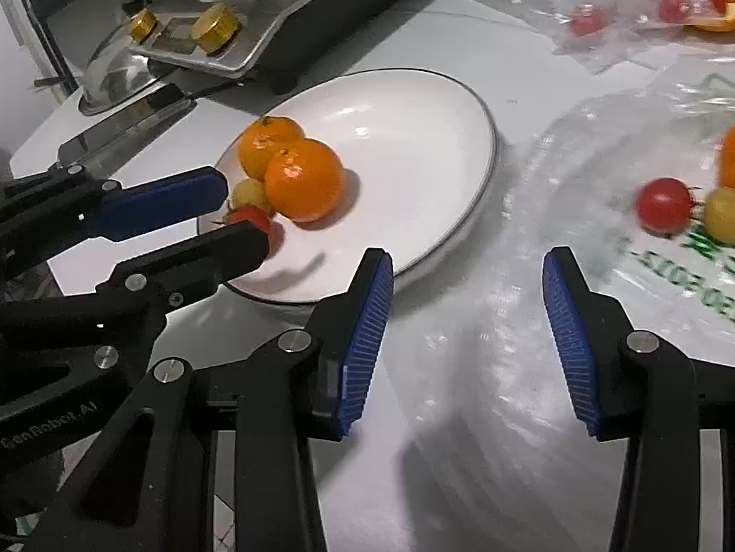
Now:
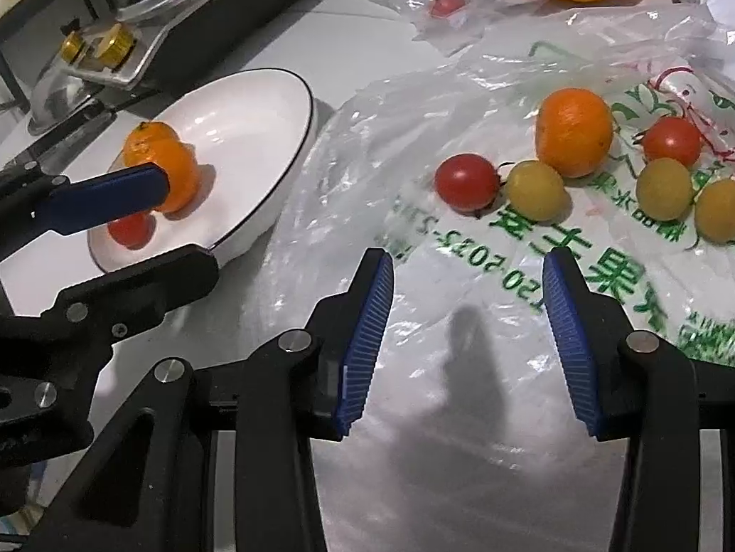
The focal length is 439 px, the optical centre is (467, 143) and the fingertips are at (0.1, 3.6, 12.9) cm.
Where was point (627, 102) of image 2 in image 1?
out of view
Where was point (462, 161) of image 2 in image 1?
[663, 185]
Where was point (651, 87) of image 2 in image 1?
out of view
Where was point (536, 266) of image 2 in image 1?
[731, 285]
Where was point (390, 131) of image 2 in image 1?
[590, 152]
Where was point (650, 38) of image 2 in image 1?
out of view
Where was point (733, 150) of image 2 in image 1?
out of view
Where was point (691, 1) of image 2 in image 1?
out of view
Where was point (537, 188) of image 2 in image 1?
out of view
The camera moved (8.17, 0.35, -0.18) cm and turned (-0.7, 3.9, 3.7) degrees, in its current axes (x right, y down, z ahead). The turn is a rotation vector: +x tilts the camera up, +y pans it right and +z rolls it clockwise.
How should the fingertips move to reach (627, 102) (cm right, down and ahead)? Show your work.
Same point in image 1: out of view, so can't triangulate
Estimated depth: about 20.9 cm
Right of the camera: about 8.0 cm
Down from the camera: about -2.1 cm
From the fingertips = (right, down, depth) - fingertips = (8.0, -2.1, 20.9) - (0.1, 3.6, 12.9) = (7.9, -5.7, 8.0) cm
Would closing now pinch that exact spot? no
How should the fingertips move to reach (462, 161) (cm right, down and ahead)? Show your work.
Same point in image 1: (663, 185)
Lens distortion: too large to triangulate
Estimated depth: about 19.3 cm
Right of the camera = (x - centre x) * depth / focal length = (462 - 467) * 19.3 / 439 = -0.2 cm
Down from the camera = (y - centre y) * depth / focal length = (161 - 143) * 19.3 / 439 = 0.8 cm
From the fingertips = (right, down, depth) - fingertips = (-0.2, 0.8, 19.3) - (0.1, 3.6, 12.9) = (-0.3, -2.8, 6.4) cm
Would closing now pinch that exact spot? no
